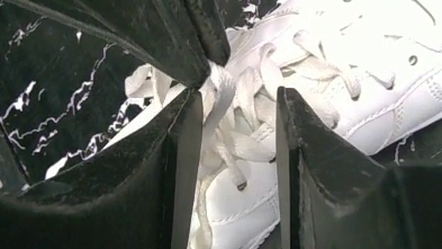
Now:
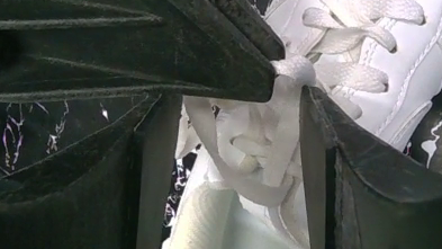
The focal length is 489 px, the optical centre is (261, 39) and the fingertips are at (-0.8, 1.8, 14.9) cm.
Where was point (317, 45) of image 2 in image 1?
[295, 64]
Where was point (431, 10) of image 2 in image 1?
[401, 82]
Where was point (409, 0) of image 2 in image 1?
[388, 65]
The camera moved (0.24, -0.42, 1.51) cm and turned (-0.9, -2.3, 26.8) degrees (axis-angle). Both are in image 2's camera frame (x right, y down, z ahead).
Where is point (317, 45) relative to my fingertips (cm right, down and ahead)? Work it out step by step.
Match in image 1: (295, 64)
Lens distortion: small
Corrected for the turn = (295, 64) rotated by (0.9, 2.3, -26.8) degrees = (320, 34)
Disparity in y = 34 - 45 = -11 px
Pixels from centre = 34 - 39 = -5 px
Depth = (focal length * move down - pixels from centre * move ahead) / disparity = (489 * (-0.42) - (-5) * 1.51) / (-11) = (-205.38 - (-7.55)) / (-11) = -197.83 / (-11) = 18.0 cm
Right of the camera = (x - centre x) * depth / focal length = (317 - 261) * 18.0 / 489 = 2.1 cm
Down from the camera = (y - centre y) * depth / focal length = (45 - 39) * 18.0 / 489 = 0.2 cm
Offset = (right, down, depth) - fingertips = (2.1, 0.2, 18.0) - (-0.8, 1.8, 14.9) = (2.9, -1.6, 3.1) cm
Between the fingers? no
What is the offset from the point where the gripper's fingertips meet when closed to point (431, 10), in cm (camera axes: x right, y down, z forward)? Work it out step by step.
Match in image 1: (401, 82)
Lens distortion: small
Corrected for the turn = (401, 82) rotated by (0.9, 2.3, -26.8) degrees = (424, 2)
Disparity in y = 2 - 10 = -8 px, too small to triangulate
Depth by eye: about 16.5 cm
Right of the camera = (x - centre x) * depth / focal length = (431 - 261) * 16.5 / 489 = 5.7 cm
Down from the camera = (y - centre y) * depth / focal length = (10 - 39) * 16.5 / 489 = -1.0 cm
Offset = (right, down, depth) - fingertips = (5.7, -1.0, 16.5) - (-0.8, 1.8, 14.9) = (6.5, -2.8, 1.6) cm
Between the fingers? no
